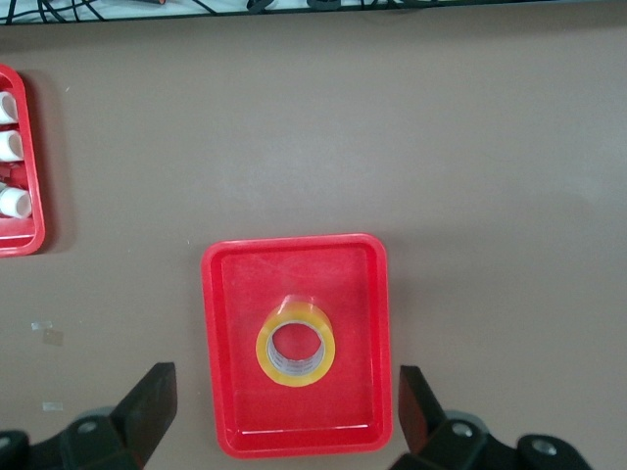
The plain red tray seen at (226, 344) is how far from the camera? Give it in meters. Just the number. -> 0.574
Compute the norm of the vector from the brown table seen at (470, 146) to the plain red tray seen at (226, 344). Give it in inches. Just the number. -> 18.4
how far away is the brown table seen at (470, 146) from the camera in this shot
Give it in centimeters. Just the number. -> 55.3
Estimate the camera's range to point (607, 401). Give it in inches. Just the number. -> 23.3
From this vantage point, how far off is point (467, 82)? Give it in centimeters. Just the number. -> 54.5
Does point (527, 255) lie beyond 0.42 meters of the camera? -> yes
